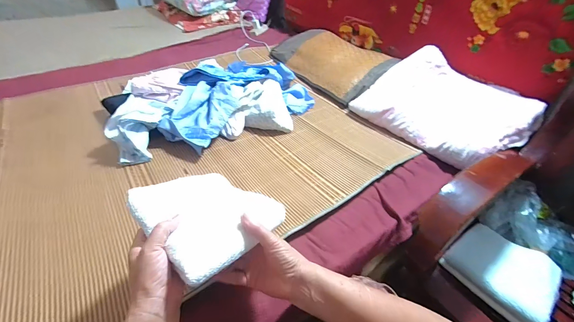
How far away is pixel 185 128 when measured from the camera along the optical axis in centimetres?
76.2

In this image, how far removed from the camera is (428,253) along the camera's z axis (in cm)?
52.0

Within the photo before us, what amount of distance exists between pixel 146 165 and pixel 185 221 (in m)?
0.395

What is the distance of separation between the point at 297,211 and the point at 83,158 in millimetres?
611

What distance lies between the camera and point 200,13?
5.156 ft

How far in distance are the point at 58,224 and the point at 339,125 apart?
77.2 cm

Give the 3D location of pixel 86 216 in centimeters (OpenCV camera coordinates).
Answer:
(-43.2, 12.0, 56.6)

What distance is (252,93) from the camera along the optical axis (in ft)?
2.792

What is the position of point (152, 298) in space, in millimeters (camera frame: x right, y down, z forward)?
(-156, 160, 304)

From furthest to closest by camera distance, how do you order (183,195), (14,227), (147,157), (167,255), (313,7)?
(313,7) → (147,157) → (14,227) → (183,195) → (167,255)

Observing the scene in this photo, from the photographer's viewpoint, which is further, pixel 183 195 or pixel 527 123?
pixel 527 123

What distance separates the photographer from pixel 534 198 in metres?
0.729

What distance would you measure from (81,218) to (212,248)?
1.323 feet

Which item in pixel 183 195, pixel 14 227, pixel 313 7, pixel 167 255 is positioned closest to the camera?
pixel 167 255

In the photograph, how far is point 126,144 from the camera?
0.685 meters

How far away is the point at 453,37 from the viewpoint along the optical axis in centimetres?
90.9

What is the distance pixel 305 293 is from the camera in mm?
356

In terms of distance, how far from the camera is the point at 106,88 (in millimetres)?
1003

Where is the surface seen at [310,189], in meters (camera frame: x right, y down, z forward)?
(0.058, 0.069, 0.642)

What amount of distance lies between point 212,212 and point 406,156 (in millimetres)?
547

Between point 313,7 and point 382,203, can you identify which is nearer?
point 382,203

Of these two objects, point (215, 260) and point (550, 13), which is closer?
point (215, 260)

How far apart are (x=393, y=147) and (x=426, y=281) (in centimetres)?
35.8
